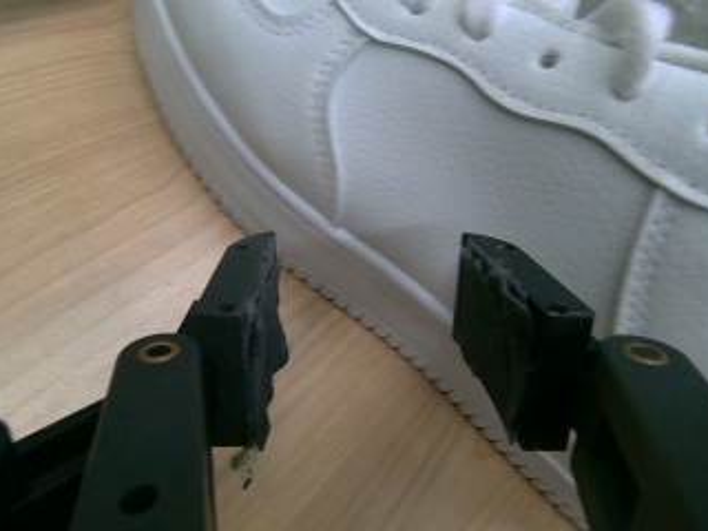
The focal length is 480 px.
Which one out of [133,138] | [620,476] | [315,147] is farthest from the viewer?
[133,138]

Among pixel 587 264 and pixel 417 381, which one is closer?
pixel 587 264

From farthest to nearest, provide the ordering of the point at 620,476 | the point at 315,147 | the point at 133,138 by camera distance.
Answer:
the point at 133,138 > the point at 315,147 > the point at 620,476

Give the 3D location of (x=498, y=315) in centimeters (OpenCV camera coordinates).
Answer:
(2.6, 0.9, 8.8)

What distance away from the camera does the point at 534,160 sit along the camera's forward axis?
0.100 m

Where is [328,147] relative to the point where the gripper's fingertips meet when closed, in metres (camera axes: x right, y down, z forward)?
(-0.009, -0.039, 0.015)

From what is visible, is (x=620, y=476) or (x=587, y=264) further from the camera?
(x=587, y=264)

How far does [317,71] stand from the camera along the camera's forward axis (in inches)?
4.74

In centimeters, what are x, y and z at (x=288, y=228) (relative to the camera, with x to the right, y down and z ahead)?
(-1.9, -1.0, 13.5)

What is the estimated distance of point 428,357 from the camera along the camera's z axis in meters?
0.147

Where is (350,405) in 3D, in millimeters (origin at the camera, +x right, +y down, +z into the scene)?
(-1, 41, 141)

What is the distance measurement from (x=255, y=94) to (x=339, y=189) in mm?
42

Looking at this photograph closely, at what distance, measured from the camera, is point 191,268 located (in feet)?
0.462

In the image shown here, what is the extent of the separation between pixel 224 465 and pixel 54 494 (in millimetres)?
68

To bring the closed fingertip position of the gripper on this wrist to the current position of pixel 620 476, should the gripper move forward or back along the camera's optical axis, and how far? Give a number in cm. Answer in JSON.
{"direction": "back", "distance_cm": 4.4}

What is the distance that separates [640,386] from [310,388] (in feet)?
0.298

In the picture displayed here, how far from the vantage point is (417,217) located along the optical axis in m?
0.114

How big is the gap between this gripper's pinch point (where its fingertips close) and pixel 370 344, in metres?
0.041

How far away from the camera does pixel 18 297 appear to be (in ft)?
0.396

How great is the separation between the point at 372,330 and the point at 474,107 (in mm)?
76

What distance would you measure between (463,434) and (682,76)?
0.353 feet

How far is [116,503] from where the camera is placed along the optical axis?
4.6 centimetres

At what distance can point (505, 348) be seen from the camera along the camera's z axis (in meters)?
0.086

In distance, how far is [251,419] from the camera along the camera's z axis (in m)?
0.077

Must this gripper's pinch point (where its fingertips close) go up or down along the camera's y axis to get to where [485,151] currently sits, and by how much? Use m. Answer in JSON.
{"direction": "up", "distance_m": 0.032}

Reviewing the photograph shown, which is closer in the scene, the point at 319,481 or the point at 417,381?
the point at 319,481

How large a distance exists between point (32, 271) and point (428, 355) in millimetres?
115
